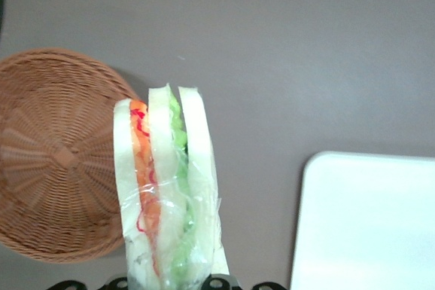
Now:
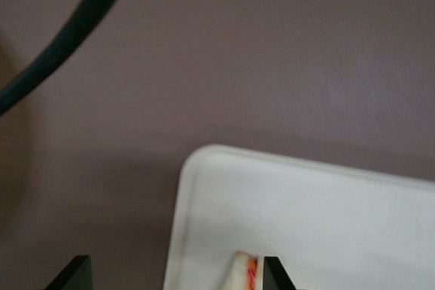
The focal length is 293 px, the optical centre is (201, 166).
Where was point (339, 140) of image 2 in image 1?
[400, 144]
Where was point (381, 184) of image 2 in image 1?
[427, 168]
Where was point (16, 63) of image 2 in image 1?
hidden
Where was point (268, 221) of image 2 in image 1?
[361, 198]
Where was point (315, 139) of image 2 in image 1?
[386, 145]
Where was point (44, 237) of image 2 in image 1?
hidden
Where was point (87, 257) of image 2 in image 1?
on the gripper
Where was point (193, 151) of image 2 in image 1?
[310, 159]
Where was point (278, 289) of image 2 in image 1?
on the gripper
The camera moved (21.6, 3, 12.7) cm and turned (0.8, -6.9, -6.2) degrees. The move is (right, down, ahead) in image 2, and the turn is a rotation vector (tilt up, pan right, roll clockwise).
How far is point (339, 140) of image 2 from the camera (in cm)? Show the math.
Same point in image 1: (400, 144)
Lens distortion: small
Corrected for the turn = (400, 144) rotated by (-0.8, 6.9, 6.2) degrees = (457, 172)
Parallax in x = 457 - 339 = 118 px
Pixels from centre = 457 - 201 = 256 px
Depth = (focal length × move right - pixels from centre × move ahead) / parallax = (293 × 21.6 - 256 × 12.7) / 118 = (6328.8 - 3251.2) / 118 = 3077.6 / 118 = 26.1 cm
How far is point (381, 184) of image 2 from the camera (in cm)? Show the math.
Same point in image 1: (427, 168)
Lens distortion: small
Corrected for the turn = (427, 168) rotated by (-0.8, 6.9, 6.2) degrees = (488, 202)
Parallax in x = 488 - 381 = 107 px
Pixels from centre = 488 - 201 = 287 px
Depth = (focal length × move right - pixels from centre × move ahead) / parallax = (293 × 21.6 - 287 × 12.7) / 107 = (6328.8 - 3644.9) / 107 = 2683.9 / 107 = 25.1 cm
